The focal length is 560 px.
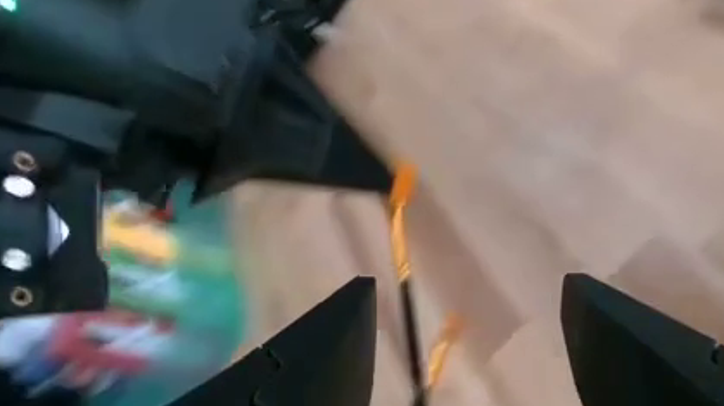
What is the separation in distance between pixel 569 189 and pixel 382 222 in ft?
0.528

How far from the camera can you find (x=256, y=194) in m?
0.626

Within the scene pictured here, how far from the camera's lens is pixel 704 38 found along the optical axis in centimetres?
26.6

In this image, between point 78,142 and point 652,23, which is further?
point 652,23

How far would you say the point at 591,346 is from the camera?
0.087 m

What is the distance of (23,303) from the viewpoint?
6.92 inches

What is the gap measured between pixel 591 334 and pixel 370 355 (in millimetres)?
38

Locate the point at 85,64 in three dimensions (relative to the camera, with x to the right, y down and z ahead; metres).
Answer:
(-0.080, -0.041, 0.173)

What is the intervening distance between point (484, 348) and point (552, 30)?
8.24 inches

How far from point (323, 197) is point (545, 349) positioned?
27.6 centimetres

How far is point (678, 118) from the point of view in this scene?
263 millimetres

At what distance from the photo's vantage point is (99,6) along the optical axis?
0.570 ft

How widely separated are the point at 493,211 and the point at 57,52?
9.64 inches

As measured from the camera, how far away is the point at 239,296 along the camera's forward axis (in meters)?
0.559

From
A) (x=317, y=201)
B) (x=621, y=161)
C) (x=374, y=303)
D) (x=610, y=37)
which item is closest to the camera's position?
(x=374, y=303)

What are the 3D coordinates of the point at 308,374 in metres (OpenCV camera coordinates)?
(-0.006, 0.020, 0.068)

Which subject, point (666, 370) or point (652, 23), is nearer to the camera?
point (666, 370)

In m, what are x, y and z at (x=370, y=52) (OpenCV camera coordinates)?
(0.010, -0.145, 0.541)

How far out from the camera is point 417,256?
382 millimetres

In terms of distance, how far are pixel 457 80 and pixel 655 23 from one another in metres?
0.155

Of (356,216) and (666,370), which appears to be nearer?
(666,370)

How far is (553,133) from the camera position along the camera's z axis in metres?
0.324

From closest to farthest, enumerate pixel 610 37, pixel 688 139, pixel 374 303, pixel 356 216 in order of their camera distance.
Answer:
pixel 374 303
pixel 688 139
pixel 610 37
pixel 356 216
